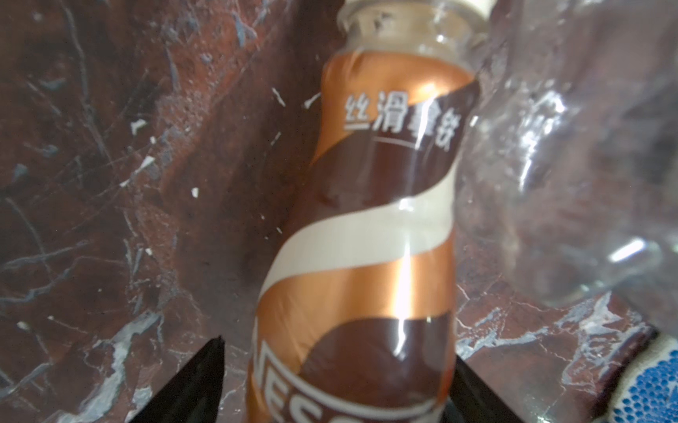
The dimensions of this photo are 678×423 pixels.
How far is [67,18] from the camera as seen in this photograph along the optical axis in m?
0.07

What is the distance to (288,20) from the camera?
74mm

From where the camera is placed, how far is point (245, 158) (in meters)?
0.09

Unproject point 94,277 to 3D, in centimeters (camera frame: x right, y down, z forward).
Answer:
(-9.6, 2.4, 10.0)

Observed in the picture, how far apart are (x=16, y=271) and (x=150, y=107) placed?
0.09 metres

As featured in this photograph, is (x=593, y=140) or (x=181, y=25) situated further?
(x=593, y=140)

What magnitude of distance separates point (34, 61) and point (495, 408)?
0.496 ft

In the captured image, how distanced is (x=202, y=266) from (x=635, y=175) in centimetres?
16.3

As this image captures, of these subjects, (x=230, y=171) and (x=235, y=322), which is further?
(x=235, y=322)

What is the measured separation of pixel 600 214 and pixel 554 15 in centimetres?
7.2

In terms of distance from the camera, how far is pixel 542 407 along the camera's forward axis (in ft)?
0.51

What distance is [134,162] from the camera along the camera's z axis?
0.09 meters

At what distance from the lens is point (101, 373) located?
12.0 cm

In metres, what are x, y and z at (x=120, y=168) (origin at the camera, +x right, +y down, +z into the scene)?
(-0.074, -0.014, 0.085)

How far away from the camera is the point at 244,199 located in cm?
9.3

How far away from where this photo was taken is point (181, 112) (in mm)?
80

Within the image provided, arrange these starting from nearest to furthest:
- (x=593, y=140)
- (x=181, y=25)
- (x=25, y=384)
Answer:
1. (x=181, y=25)
2. (x=593, y=140)
3. (x=25, y=384)
